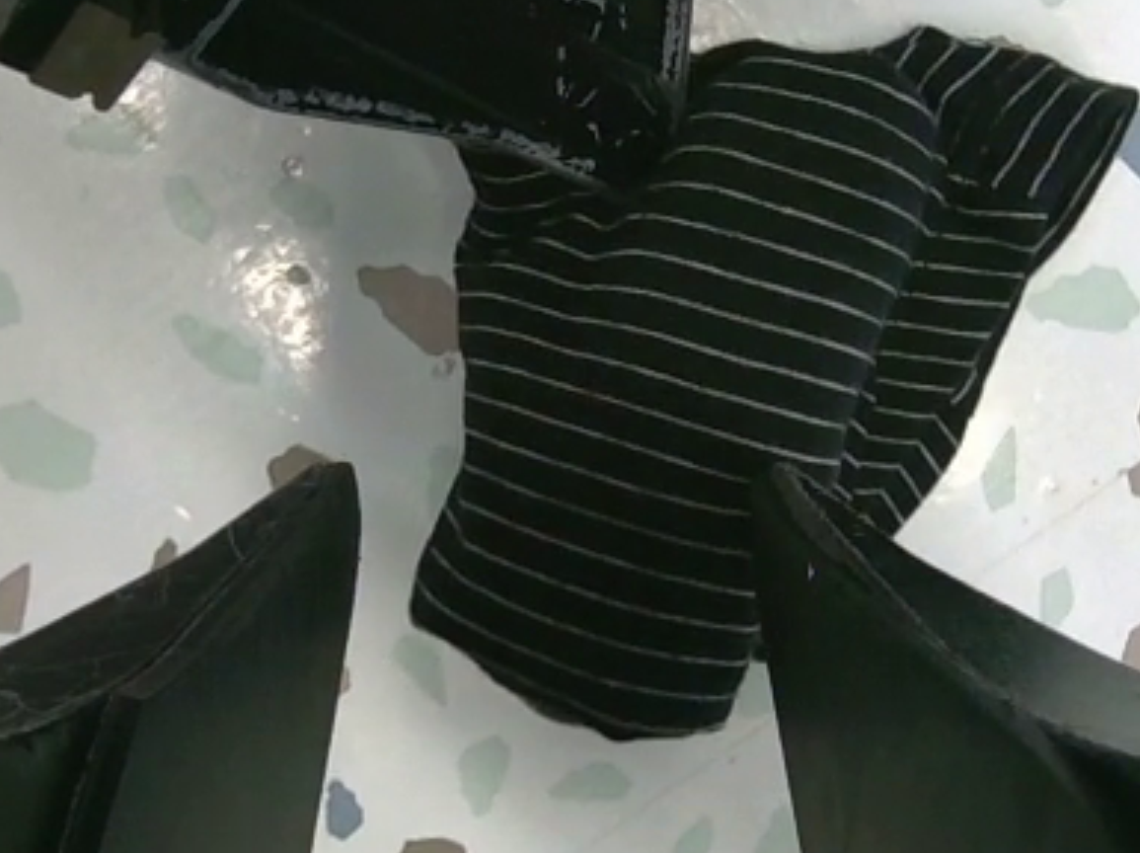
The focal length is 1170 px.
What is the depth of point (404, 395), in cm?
20.0
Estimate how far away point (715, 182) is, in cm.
16.0
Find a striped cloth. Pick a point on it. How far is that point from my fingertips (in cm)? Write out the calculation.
Where the fingertips would meet: at (548, 490), depth ≈ 14.9 cm
Striped cloth: at (795, 300), depth ≈ 15.8 cm
Forward = object depth - fingertip depth = 15.8 - 14.9 = 0.9 cm
Right of the fingertips ≈ 3.3 cm
Down from the fingertips ≈ -2.5 cm
Straight-line distance = √(forward² + right² + down²) = √(0.9² + 3.3² + (-2.5)²) = 4.2 cm
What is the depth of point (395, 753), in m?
0.21
